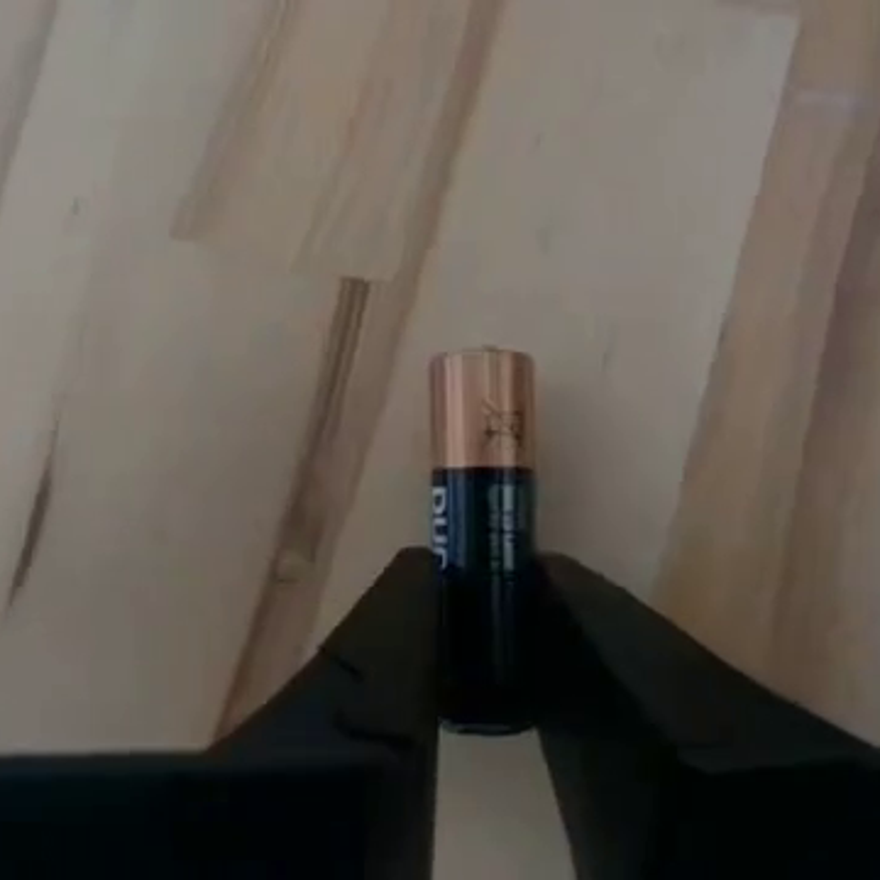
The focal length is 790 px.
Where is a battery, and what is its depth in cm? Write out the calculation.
Position in the image: (482, 380)
Edges: (481, 350), (486, 734)
Span in pixels = √((486 − 481)² + (734 − 350)²) = 384 px
True span ≈ 4.6 cm
Distance = focal length × true span ÷ span in pixels = 790 × 4.6 ÷ 384 = 9.5 cm
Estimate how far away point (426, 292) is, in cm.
11.2
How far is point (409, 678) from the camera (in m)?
0.067
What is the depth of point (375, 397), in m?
0.112
